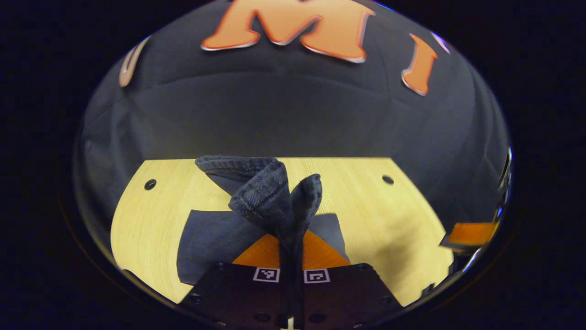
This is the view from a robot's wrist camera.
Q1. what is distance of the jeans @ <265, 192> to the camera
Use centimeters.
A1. Approx. 10.1cm.

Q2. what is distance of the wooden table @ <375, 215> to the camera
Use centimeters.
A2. Approx. 23.1cm.

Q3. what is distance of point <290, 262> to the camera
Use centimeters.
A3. Approx. 7.7cm.

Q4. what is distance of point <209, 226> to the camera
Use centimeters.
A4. Approx. 18.2cm.

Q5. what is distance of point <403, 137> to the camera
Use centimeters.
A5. Approx. 32.1cm.

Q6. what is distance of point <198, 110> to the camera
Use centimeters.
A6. Approx. 23.3cm.

